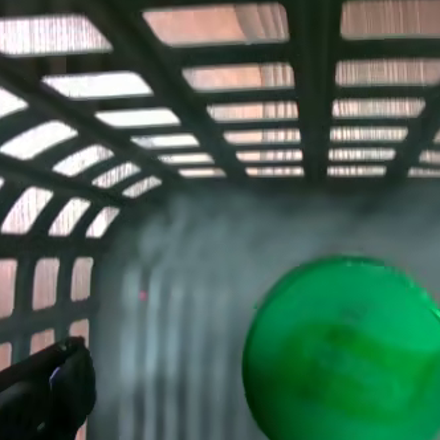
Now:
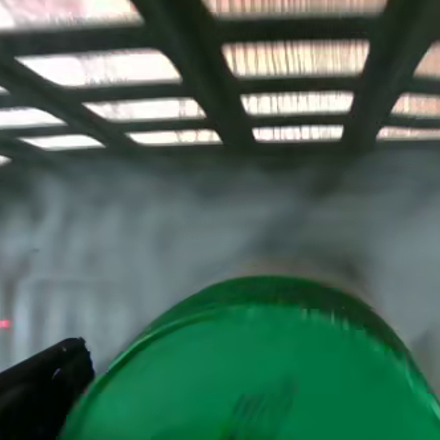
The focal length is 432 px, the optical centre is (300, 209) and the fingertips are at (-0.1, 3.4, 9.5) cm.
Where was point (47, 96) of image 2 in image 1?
[205, 129]
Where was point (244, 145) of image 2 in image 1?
[318, 177]
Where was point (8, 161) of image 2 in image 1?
[160, 184]
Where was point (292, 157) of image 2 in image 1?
[347, 187]
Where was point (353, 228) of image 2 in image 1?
[388, 240]
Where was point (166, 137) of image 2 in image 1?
[267, 170]
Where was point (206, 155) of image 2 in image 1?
[289, 185]
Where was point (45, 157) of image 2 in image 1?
[184, 182]
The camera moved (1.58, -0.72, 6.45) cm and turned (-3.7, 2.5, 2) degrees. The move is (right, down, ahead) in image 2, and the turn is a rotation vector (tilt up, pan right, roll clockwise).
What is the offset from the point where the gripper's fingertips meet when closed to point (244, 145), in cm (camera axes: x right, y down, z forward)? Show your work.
In image 1: (318, 177)
Lens distortion: small
With the camera's turn undone = (318, 177) rotated by (3.7, -2.5, -2) degrees = (298, 149)
Shift in x = 298 - 244 = 54 px
Pixels from centre = 298 - 300 = -2 px
Depth = (focal length * move right - pixels from centre * move ahead) / shift = (432 * 1.58 - (-2) * 6.45) / 54 = (682.56 - (-12.9)) / 54 = 695.46 / 54 = 12.9 cm
Right of the camera = (x - centre x) * depth / focal length = (244 - 300) * 12.9 / 432 = -1.7 cm
Down from the camera = (y - centre y) * depth / focal length = (145 - 209) * 12.9 / 432 = -1.9 cm
Offset = (right, down, depth) - fingertips = (-1.7, -1.9, 12.9) - (-0.1, 3.4, 9.5) = (-1.6, -5.3, 3.4) cm
Between the fingers? no
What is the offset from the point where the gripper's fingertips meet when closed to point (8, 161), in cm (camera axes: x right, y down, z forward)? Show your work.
In image 1: (160, 184)
Lens distortion: small
With the camera's turn undone = (160, 184) rotated by (3.7, -2.5, -2) degrees = (137, 161)
Shift in x = 137 - 8 = 129 px
Pixels from centre = 137 - 300 = -163 px
Depth = (focal length * move right - pixels from centre * move ahead) / shift = (432 * 1.58 - (-163) * 6.45) / 129 = (682.56 - (-1051.35)) / 129 = 1733.91 / 129 = 13.4 cm
Right of the camera = (x - centre x) * depth / focal length = (8 - 300) * 13.4 / 432 = -9.1 cm
Down from the camera = (y - centre y) * depth / focal length = (161 - 209) * 13.4 / 432 = -1.5 cm
Offset = (right, down, depth) - fingertips = (-9.1, -1.5, 13.4) - (-0.1, 3.4, 9.5) = (-9.0, -4.9, 3.9) cm
Between the fingers? no
